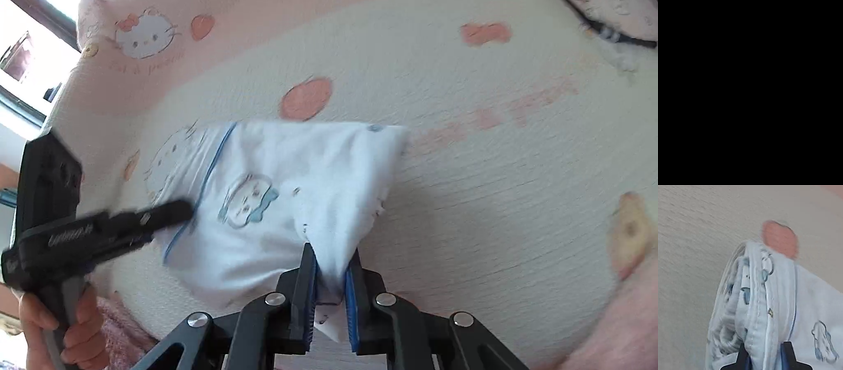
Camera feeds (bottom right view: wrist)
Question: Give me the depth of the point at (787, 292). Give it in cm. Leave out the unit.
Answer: 13.3

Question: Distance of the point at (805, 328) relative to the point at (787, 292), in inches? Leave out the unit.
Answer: 1.2

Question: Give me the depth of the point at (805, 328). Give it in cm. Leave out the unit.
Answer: 13.7

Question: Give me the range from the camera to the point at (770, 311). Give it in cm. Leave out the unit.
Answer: 11.5

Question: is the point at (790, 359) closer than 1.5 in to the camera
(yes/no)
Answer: No.

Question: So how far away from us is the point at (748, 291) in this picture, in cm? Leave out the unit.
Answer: 12.2

